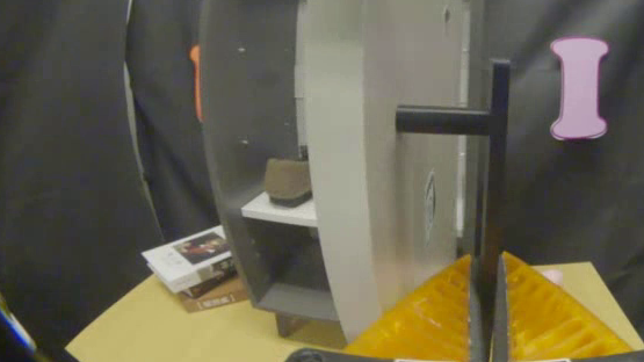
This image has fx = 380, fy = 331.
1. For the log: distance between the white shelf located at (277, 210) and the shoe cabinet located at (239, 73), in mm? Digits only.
255
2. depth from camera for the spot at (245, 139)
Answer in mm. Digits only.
643
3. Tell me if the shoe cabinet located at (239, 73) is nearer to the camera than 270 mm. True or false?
False.
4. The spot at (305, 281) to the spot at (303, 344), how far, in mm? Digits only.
156
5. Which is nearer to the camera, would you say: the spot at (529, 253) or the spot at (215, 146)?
spot at (215, 146)
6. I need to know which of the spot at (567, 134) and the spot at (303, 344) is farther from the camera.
spot at (567, 134)
